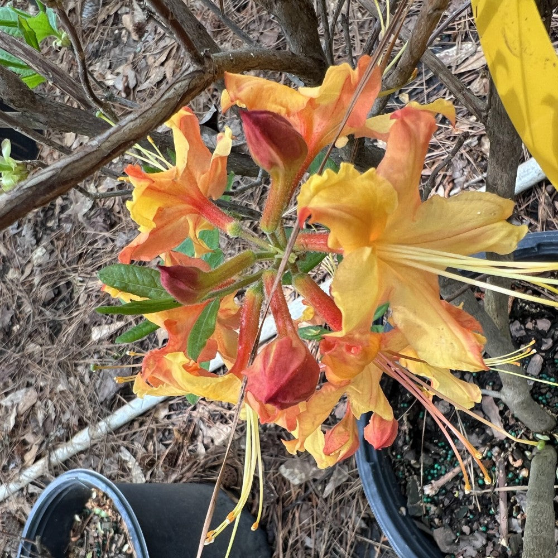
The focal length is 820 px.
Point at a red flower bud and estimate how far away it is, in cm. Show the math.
Position in the image: (275, 158)
Edge pixels: (267, 110), (276, 227)
Size in pixels = √((276 - 267)² + (227 - 110)²) = 117 px
Physical size ≈ 2.6 cm
Depth = focal length · physical size / size in pixels = 820 · 2.6 / 117 = 18.2 cm
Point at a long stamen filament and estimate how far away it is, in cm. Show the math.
Position in the image: (471, 413)
Edge pixels: (403, 369), (535, 445)
Size in pixels = √((535 - 403)² + (445 - 369)²) = 152 px
Physical size ≈ 4.1 cm
Depth = focal length · physical size / size in pixels = 820 · 4.1 / 152 = 22.1 cm
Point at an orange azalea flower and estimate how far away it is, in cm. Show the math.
Position in the image: (407, 243)
Edge pixels: (391, 115), (456, 368)
Size in pixels = √((456 - 391)² + (368 - 115)²) = 261 px
Physical size ≈ 5.4 cm
Depth = focal length · physical size / size in pixels = 820 · 5.4 / 261 = 17.0 cm
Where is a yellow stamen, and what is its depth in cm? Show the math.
Position in the image: (247, 475)
Edge pixels: (229, 546), (256, 413)
Size in pixels = √((256 - 229)² + (546 - 413)²) = 136 px
Physical size ≈ 3.6 cm
Depth = focal length · physical size / size in pixels = 820 · 3.6 / 136 = 21.7 cm
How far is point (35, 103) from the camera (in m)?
0.221
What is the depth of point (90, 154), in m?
0.133
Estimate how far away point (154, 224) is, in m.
0.204
